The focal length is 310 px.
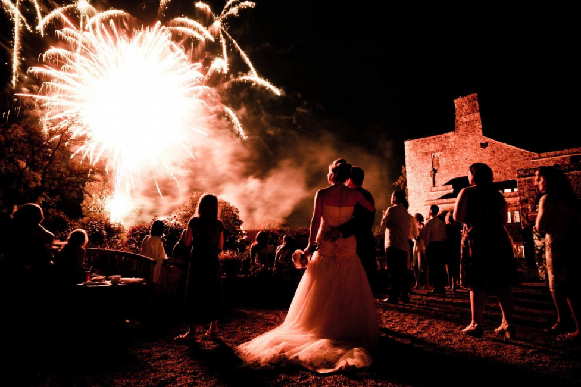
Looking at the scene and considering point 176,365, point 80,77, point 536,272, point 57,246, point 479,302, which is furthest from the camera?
point 80,77

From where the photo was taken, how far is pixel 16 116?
26.7 m

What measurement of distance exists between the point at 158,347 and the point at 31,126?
31548 mm

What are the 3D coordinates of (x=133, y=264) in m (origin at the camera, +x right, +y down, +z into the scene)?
(-3.42, 1.54, 6.78)

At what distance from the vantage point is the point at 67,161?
32286 millimetres

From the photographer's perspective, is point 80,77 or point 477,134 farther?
point 477,134

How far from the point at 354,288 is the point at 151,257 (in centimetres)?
473

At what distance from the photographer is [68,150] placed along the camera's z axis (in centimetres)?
3064

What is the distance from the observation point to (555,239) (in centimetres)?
379

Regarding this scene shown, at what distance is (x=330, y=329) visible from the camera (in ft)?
11.8

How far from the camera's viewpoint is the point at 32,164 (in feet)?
88.8

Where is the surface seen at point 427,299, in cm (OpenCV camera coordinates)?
(301, 233, 678)

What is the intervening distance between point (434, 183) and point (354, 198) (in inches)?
864

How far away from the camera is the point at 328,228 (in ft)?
13.3

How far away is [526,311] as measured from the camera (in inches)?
212

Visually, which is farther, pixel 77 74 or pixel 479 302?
pixel 77 74

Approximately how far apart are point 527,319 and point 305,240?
21.5m

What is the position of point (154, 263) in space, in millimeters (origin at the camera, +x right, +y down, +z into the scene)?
(-2493, 1285, 5697)

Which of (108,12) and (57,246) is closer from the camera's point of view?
(57,246)

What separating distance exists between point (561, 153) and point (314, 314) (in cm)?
2121

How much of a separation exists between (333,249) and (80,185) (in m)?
39.3

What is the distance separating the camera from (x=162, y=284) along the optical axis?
6.48 m

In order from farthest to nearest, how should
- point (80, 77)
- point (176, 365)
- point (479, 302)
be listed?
point (80, 77) → point (479, 302) → point (176, 365)
